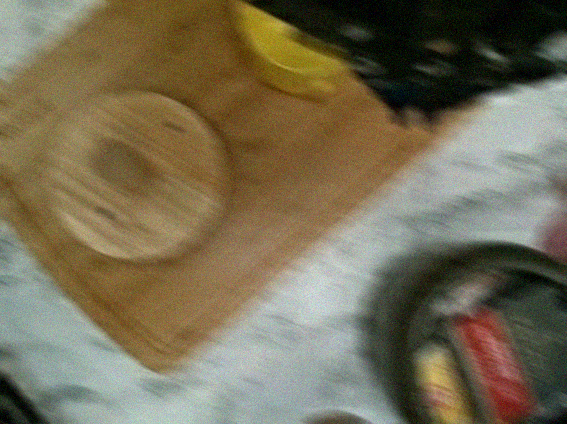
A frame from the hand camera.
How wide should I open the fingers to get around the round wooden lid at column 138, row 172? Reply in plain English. About 0.140 metres across.
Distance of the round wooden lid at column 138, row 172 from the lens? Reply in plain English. Its depth is about 0.425 metres.
